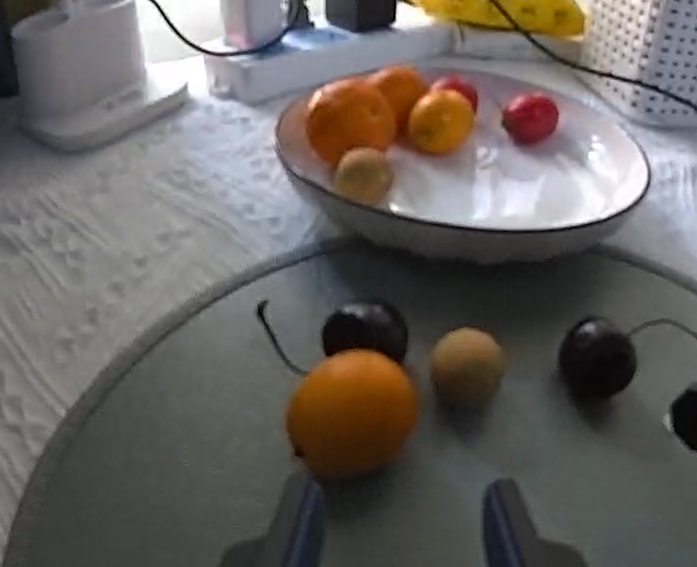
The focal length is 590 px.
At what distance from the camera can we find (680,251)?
25.0 cm

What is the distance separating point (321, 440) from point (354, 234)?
121 millimetres

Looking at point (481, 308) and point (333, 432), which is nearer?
point (333, 432)

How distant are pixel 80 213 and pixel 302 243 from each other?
0.384 ft

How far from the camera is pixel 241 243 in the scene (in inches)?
9.81

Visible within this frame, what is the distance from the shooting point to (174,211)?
268 mm

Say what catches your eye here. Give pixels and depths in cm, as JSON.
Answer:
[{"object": "white bowl", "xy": [554, 196], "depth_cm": 26.5}, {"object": "brown kiwi", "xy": [468, 364], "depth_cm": 17.1}, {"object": "grey mat", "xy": [117, 515], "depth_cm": 15.2}]

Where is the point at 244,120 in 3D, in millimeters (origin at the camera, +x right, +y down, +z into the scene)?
(-63, -99, 339)

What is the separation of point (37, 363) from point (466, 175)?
8.22 inches

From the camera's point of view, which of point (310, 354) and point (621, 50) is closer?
point (310, 354)

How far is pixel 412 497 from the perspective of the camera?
15.8 centimetres

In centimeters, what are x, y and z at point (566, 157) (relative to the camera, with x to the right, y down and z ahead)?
(11.5, -7.0, 29.1)

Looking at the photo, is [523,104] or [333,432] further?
[523,104]

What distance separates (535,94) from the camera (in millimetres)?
297

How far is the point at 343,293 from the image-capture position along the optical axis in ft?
0.73

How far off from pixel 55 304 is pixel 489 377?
6.83 inches

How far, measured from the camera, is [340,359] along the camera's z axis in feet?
0.52

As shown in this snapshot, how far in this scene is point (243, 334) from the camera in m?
0.21
